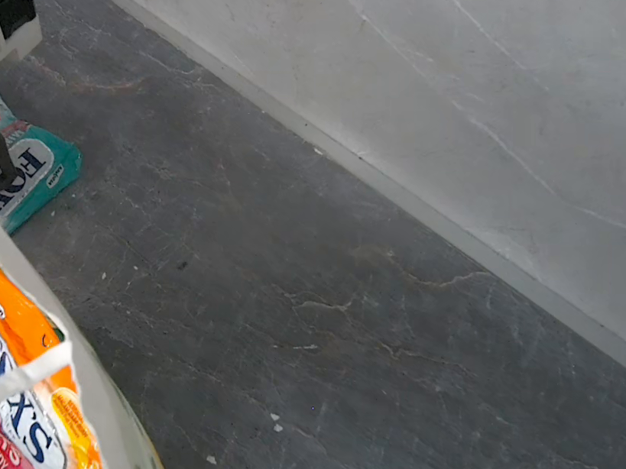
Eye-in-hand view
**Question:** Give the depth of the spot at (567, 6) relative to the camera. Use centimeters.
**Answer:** 37.1 cm

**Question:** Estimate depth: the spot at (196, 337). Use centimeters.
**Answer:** 37.4 cm

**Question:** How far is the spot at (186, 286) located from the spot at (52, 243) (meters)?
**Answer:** 0.115 m

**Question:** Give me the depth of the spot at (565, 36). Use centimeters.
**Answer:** 38.1 cm

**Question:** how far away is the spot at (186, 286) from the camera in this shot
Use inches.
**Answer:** 15.4 in

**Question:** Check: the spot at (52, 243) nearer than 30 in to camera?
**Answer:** yes

